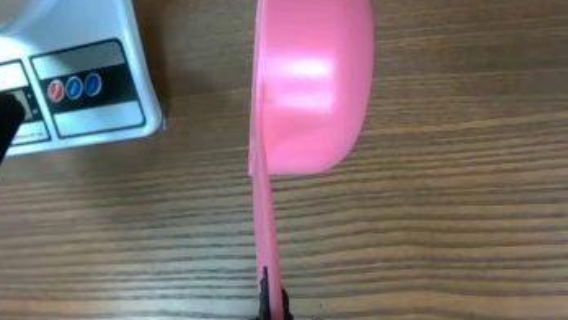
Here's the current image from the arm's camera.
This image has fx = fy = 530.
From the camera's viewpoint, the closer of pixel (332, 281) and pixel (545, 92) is pixel (545, 92).
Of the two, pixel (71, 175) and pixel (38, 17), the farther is pixel (71, 175).
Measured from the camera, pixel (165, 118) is 0.338m away.
